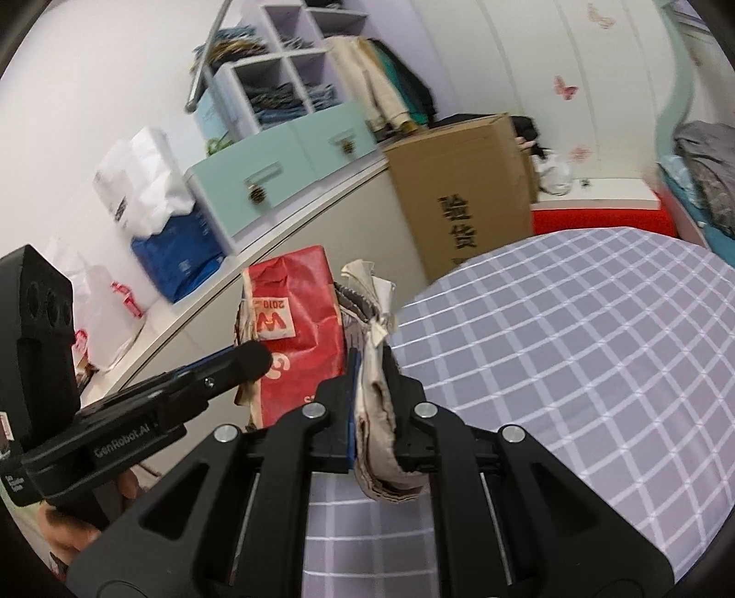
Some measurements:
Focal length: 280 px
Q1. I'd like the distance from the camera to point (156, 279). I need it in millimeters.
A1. 636 mm

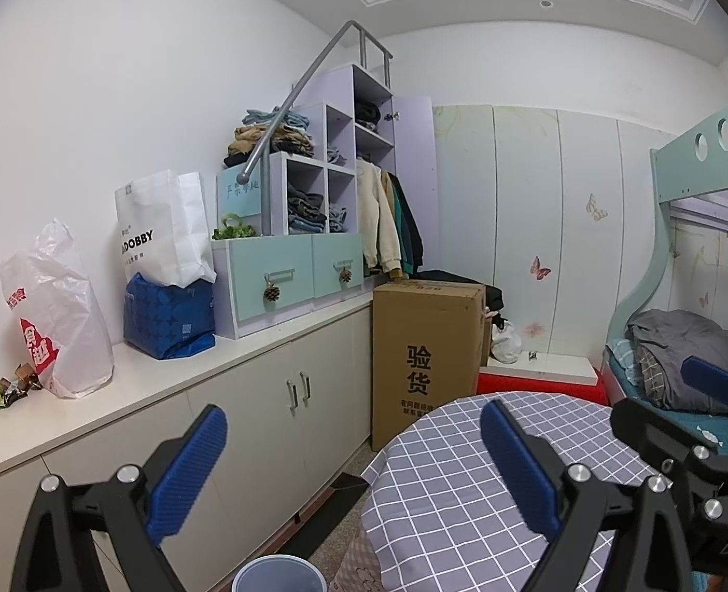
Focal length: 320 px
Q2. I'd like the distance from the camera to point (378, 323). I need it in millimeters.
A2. 1352 mm

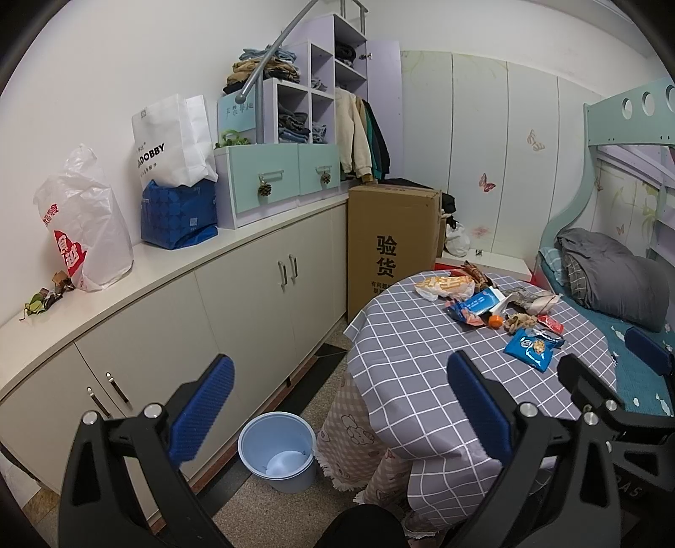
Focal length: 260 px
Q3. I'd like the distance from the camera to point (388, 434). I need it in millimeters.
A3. 297 mm

